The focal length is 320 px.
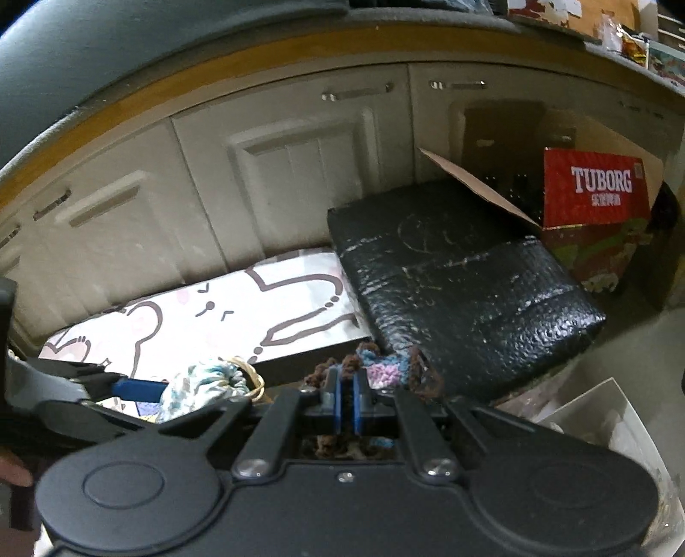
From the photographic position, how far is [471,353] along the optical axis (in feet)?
0.90

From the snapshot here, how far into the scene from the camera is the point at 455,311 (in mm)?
307

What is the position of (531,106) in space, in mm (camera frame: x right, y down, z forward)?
(330, -346, 430)

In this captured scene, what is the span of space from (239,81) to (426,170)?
1.082 feet

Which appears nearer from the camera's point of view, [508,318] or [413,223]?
[508,318]

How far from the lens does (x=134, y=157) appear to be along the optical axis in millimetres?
360

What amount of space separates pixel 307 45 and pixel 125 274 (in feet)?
1.61

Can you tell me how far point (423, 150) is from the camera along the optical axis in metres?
0.47

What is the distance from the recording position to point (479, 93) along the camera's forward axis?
1.349ft

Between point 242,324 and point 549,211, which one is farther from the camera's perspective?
point 242,324

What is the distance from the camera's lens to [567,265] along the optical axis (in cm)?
40.0

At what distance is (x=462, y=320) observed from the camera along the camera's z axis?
0.30m

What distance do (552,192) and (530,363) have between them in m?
0.23

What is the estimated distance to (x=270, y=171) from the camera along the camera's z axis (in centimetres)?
44.4

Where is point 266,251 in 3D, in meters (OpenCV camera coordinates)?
(-0.144, -0.080, 0.540)

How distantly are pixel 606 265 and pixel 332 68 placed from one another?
543mm

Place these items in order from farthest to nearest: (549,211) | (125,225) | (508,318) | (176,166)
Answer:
(125,225), (176,166), (549,211), (508,318)
